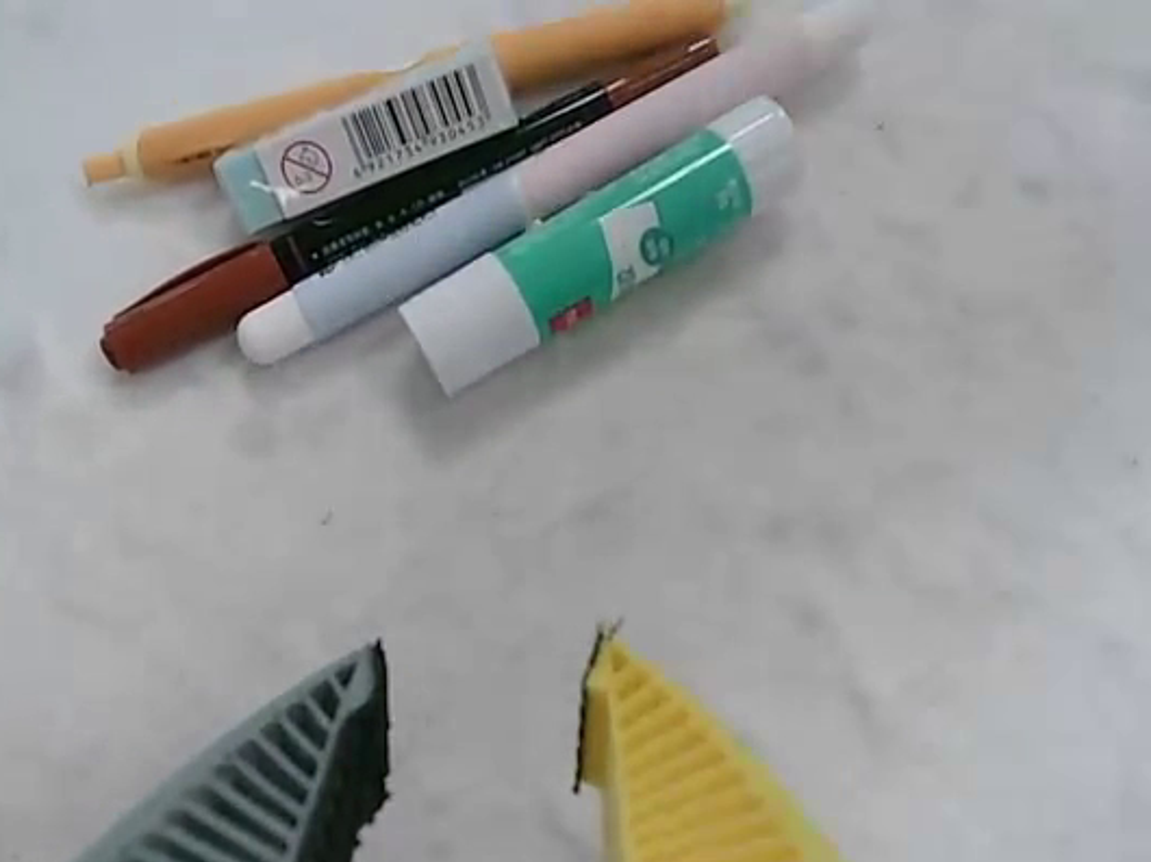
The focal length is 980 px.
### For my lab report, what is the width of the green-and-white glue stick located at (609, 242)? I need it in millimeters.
roughly 19 millimeters

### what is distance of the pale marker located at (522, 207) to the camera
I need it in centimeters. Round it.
Approximately 21 centimeters.

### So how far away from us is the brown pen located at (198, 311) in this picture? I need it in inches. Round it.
That's 8 inches.

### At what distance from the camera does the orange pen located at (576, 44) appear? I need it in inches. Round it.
8 inches or so.

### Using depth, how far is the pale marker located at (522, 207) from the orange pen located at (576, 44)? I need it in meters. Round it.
Somewhere around 0.04 meters.

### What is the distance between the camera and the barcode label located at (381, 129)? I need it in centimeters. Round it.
The barcode label located at (381, 129) sits about 21 centimeters away.

